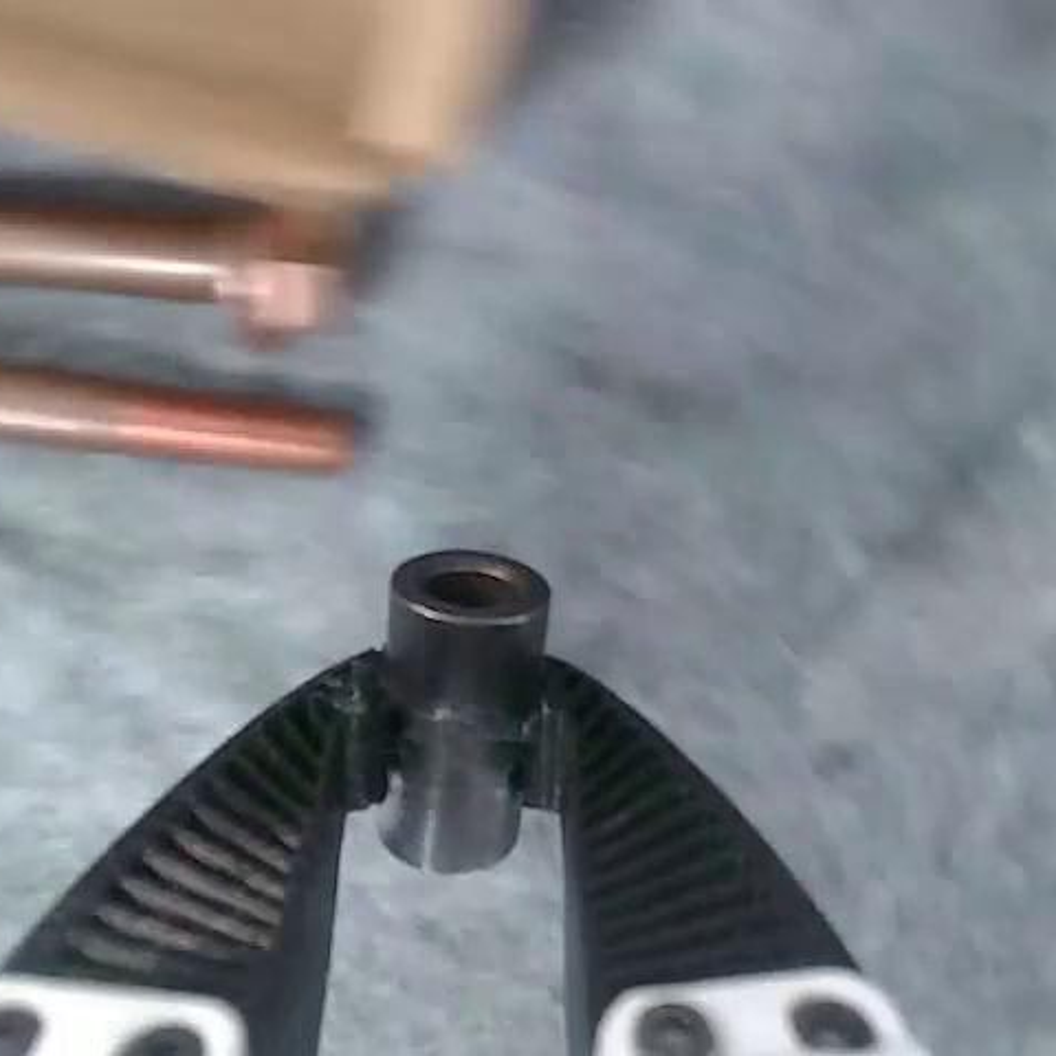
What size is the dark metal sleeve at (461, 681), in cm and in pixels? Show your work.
Real size ~ 3.6 cm
Opposite edges: (444, 873), (473, 553)
Size in pixels = sqrt((473 - 444)**2 + (873 - 553)**2) = 321 px
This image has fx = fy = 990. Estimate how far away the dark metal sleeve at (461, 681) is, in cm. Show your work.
Distance = focal length * real size / size in pixels = 990 * 3.6 / 321 = 11.1 cm
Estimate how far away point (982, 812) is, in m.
0.145
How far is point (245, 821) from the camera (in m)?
0.094
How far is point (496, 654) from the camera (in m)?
0.104
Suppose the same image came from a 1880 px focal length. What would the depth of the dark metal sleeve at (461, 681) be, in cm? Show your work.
Distance = focal length * real size / size in pixels = 1880 * 3.6 / 321 = 21.1 cm
